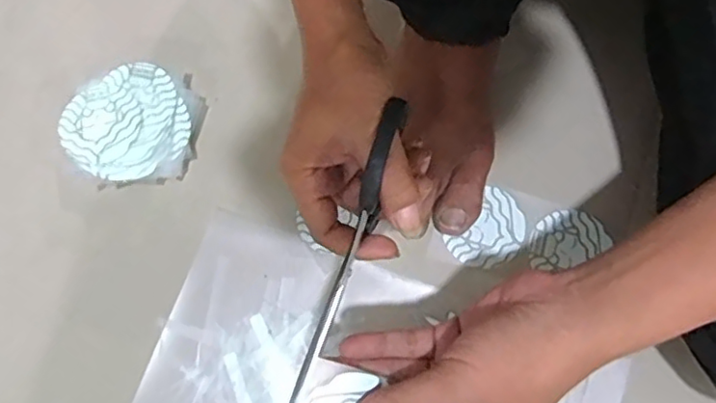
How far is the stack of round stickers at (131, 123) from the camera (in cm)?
52.7
